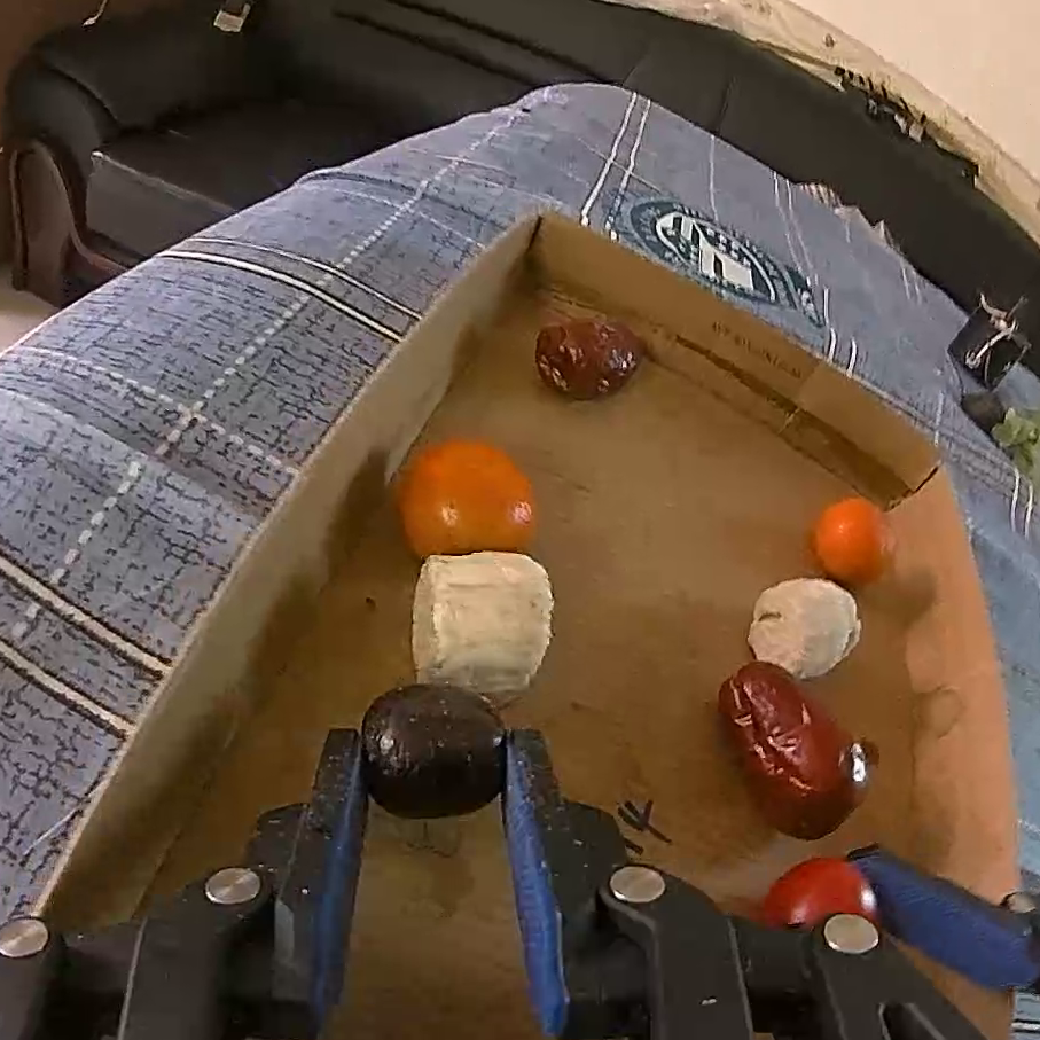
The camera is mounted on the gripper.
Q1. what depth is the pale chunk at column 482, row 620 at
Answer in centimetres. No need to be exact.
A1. about 14 cm

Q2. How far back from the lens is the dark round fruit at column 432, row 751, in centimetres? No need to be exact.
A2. about 11 cm

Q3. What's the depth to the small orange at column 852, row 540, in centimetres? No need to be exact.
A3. about 21 cm

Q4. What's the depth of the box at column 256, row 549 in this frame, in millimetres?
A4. about 122 mm

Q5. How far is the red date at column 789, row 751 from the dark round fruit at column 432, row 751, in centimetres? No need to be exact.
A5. about 9 cm

